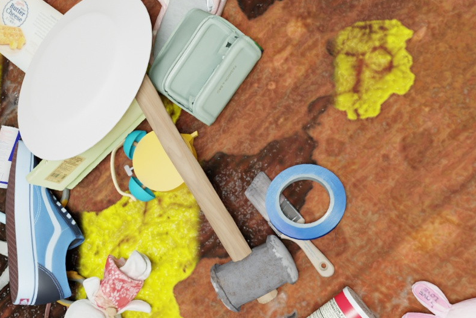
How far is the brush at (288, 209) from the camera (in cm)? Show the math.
Edges: (252, 180), (332, 275)
Physical size parallel to the image plane ≈ 15.3 cm
Size in pixels = √((332 − 252)² + (275 − 180)²) = 124 px
Focal length ≈ 550 px
Depth = focal length × physical size ÷ size in pixels = 550 × 15.3 ÷ 124 = 67.9 cm
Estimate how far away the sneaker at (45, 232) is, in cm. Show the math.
Edges: (20, 139), (31, 305)
Physical size parallel to the image plane ≈ 23.5 cm
Size in pixels = √((31 − 20)² + (305 − 139)²) = 166 px
Depth = focal length × physical size ÷ size in pixels = 550 × 23.5 ÷ 166 = 77.9 cm
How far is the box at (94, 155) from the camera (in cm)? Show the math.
Edges: (29, 183), (142, 111)
Physical size parallel to the image plane ≈ 18.1 cm
Size in pixels = √((142 − 29)² + (183 − 111)²) = 134 px
Depth = focal length × physical size ÷ size in pixels = 550 × 18.1 ÷ 134 = 74.3 cm
